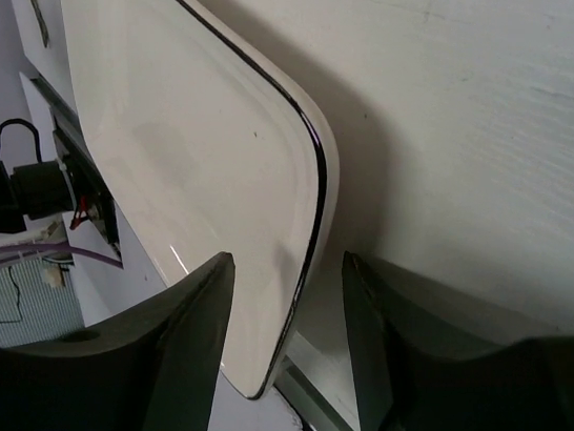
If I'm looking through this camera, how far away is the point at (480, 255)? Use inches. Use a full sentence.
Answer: The estimated depth of the point at (480, 255) from the camera is 4.0 inches.
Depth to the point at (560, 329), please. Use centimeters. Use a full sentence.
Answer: The camera is separated from the point at (560, 329) by 9.1 centimeters.
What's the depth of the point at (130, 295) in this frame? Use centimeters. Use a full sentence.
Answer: The estimated depth of the point at (130, 295) from the camera is 47.9 centimeters.
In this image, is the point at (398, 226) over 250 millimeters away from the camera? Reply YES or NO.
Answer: NO
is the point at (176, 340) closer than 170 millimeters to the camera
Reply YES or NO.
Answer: YES
